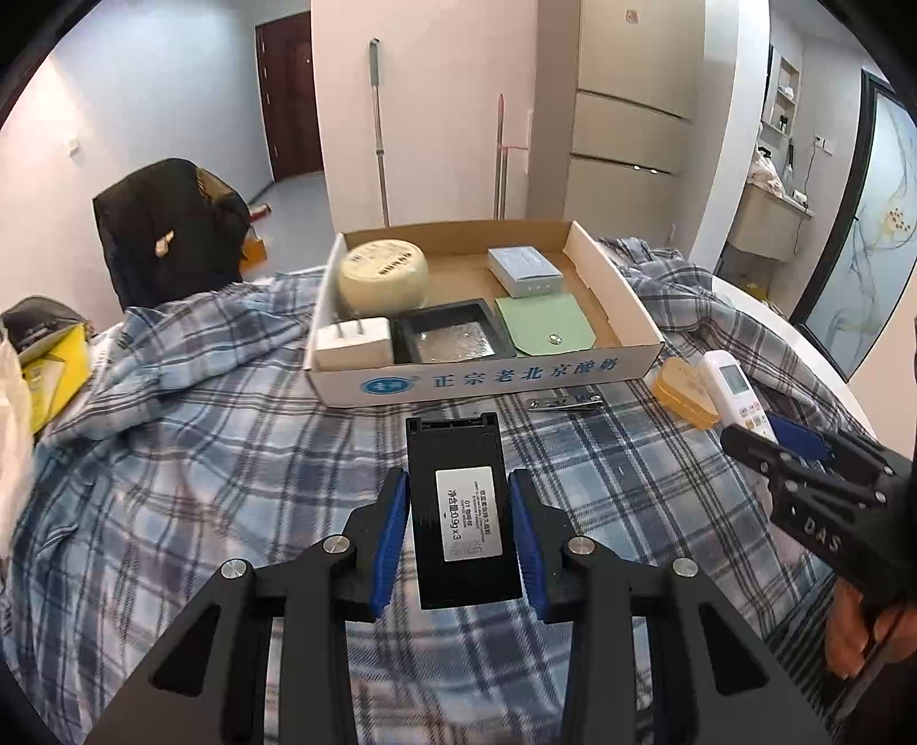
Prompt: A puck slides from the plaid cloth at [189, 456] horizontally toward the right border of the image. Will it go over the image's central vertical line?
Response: yes

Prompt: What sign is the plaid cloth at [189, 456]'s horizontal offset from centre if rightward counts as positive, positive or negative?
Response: negative

